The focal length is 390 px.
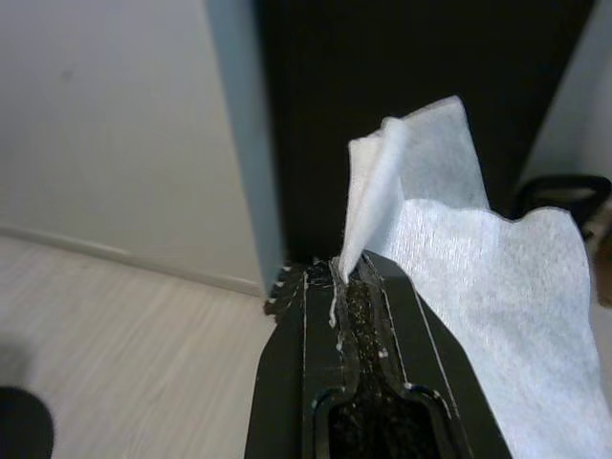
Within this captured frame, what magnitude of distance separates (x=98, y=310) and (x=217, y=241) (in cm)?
36.5

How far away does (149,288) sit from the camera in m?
0.963

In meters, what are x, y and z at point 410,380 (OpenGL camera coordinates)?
(0.016, -0.023, -0.060)

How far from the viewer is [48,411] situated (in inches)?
32.26

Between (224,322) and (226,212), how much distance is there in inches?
10.71

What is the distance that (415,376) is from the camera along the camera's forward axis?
0.060 meters

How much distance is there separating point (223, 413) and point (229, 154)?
1.699ft

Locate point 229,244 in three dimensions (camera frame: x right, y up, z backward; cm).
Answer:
(-16.9, -3.4, -84.2)

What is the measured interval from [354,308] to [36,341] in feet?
3.534

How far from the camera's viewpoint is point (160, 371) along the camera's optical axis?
845 millimetres

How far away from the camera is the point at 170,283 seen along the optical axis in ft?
3.161

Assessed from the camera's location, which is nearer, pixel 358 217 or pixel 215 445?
pixel 358 217

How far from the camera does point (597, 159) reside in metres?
0.966

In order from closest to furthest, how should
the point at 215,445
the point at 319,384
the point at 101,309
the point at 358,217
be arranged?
the point at 319,384 < the point at 358,217 < the point at 215,445 < the point at 101,309

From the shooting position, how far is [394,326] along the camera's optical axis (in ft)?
0.221

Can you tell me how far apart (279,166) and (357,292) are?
749mm

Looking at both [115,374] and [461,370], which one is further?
[115,374]

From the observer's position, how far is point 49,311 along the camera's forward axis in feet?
3.109

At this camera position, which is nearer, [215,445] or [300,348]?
[300,348]

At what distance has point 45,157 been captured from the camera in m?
0.829

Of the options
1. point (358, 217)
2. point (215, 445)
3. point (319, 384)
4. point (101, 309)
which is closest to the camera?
point (319, 384)

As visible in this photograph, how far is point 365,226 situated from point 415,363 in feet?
0.129

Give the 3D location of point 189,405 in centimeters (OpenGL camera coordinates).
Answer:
(-24.5, -36.6, -80.3)
